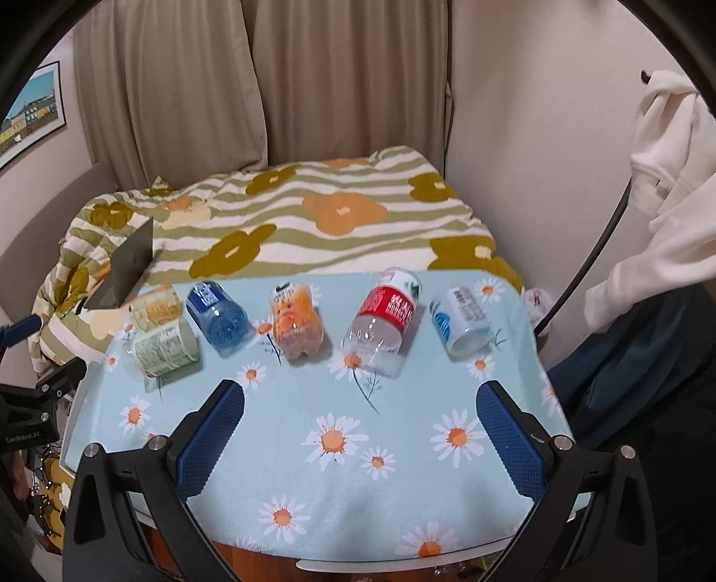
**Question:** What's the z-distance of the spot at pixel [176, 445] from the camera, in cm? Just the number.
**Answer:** 6.3

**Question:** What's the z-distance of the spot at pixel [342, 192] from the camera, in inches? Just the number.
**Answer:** 39.8

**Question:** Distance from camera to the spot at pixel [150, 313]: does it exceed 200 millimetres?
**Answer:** yes

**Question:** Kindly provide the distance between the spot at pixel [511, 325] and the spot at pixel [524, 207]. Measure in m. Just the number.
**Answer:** 0.647

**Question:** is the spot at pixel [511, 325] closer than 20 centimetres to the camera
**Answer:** no

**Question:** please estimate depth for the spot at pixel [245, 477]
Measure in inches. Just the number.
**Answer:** 9.2

